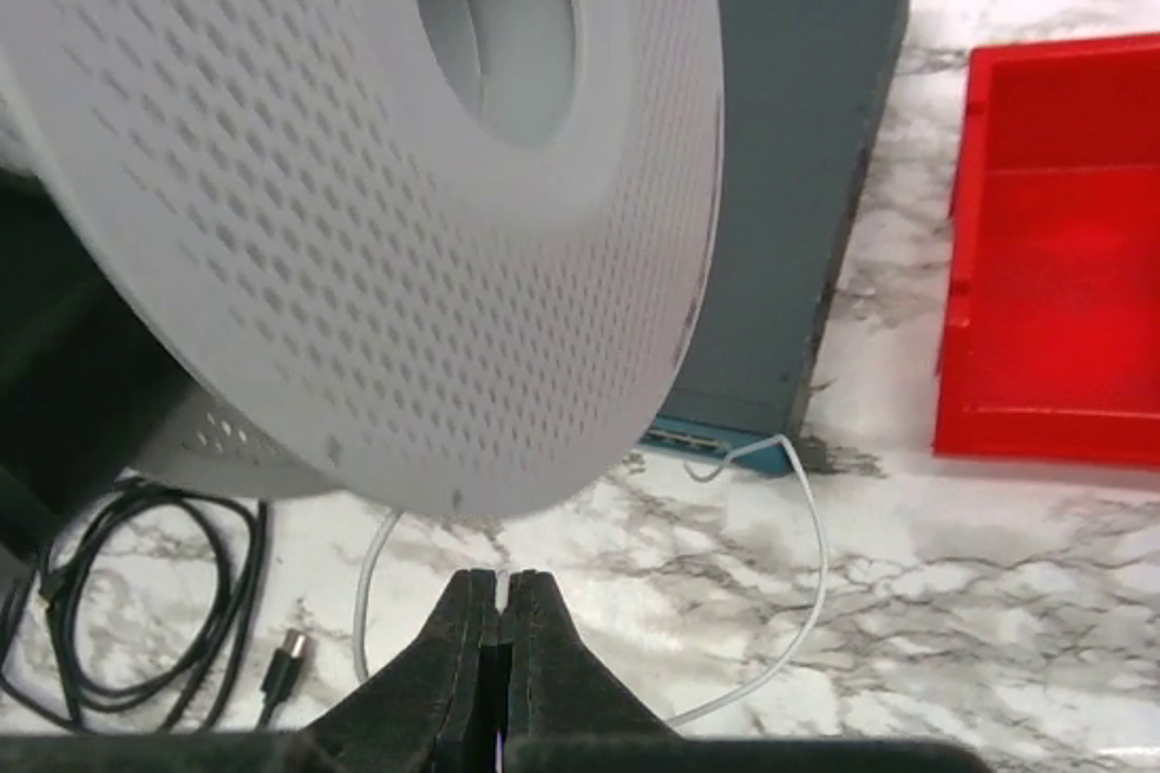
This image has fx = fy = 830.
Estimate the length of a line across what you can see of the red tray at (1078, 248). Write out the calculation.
Physical size ≈ 18.4 cm
Edge pixels: (1073, 41), (1073, 464)
Size in pixels = 464 - 41 = 423 px
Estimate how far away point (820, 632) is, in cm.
39.7
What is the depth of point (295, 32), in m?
0.117
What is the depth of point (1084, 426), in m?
0.346
